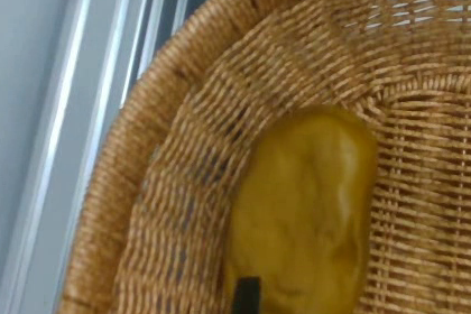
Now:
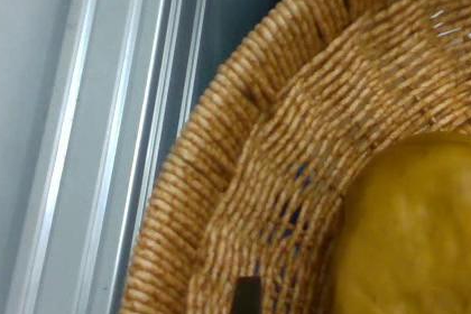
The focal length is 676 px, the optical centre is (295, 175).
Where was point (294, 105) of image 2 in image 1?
[219, 80]
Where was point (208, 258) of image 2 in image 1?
[147, 193]
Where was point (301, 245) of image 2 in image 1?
[228, 186]
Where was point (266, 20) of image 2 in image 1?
[191, 18]
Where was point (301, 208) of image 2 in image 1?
[229, 158]
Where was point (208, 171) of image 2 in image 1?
[145, 128]
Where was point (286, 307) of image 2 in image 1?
[214, 234]
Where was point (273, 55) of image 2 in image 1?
[196, 44]
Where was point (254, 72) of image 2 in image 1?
[181, 56]
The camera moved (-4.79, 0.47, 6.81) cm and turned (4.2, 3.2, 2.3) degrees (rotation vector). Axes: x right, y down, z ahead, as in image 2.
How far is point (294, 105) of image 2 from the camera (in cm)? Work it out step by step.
Same point in image 1: (219, 80)
Lens distortion: small
Corrected for the turn = (219, 80) rotated by (-4.2, -3.2, -2.3) degrees = (178, 133)
Parallax in x = 178 - 294 = -116 px
Pixels from centre = 178 - 295 = -117 px
Depth = (focal length · move right - pixels from centre · move ahead) / parallax = (676 · (-4.79) - (-117) · 6.81) / (-116) = (-3238.04 - (-796.77)) / (-116) = -2441.27 / (-116) = 21.0 cm
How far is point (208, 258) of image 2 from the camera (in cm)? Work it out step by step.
Same point in image 1: (147, 193)
Lens distortion: small
Corrected for the turn = (147, 193) rotated by (-4.2, -3.2, -2.3) degrees = (108, 250)
Parallax in x = 108 - 208 = -100 px
Pixels from centre = 108 - 295 = -187 px
Depth = (focal length · move right - pixels from centre · move ahead) / parallax = (676 · (-4.79) - (-187) · 6.81) / (-100) = (-3238.04 - (-1273.47)) / (-100) = -1964.57 / (-100) = 19.6 cm
